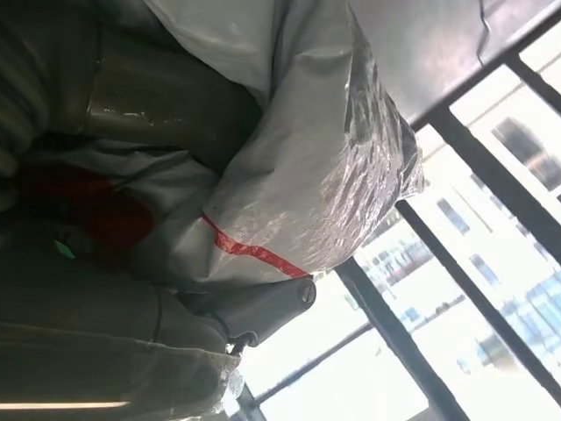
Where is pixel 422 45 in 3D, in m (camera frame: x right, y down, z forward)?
(0.164, -0.190, 0.435)

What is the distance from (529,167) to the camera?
87.81 inches

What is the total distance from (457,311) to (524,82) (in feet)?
4.741

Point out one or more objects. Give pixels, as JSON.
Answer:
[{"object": "bag", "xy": [304, 175]}]

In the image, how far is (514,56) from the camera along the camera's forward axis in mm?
2305

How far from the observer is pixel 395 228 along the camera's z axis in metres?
2.537

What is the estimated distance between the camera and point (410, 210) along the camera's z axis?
2.514 m

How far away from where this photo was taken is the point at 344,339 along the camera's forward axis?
2554 millimetres

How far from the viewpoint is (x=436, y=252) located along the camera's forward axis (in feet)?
7.852

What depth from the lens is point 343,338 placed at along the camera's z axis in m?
2.558

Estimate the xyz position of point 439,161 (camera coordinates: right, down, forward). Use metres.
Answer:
(1.047, -0.320, 2.481)

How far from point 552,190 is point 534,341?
87.0 cm

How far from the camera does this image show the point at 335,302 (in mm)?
2630

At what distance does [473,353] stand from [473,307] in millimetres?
267

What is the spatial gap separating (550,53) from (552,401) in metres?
1.977
